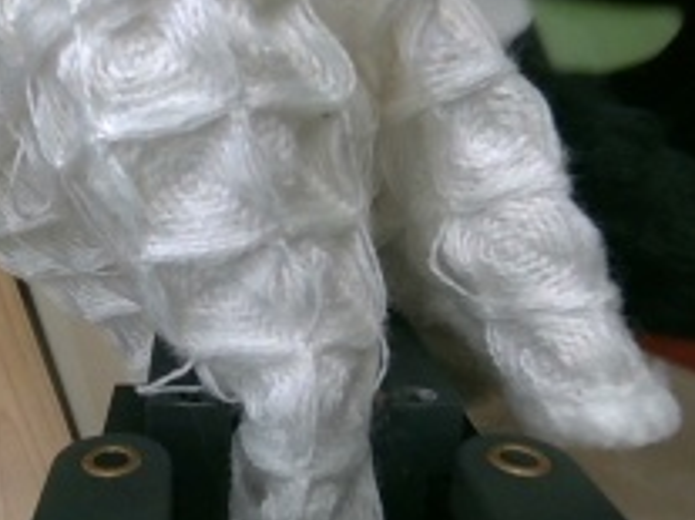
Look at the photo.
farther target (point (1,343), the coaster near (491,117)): not visible
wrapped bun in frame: no
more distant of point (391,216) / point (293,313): point (391,216)
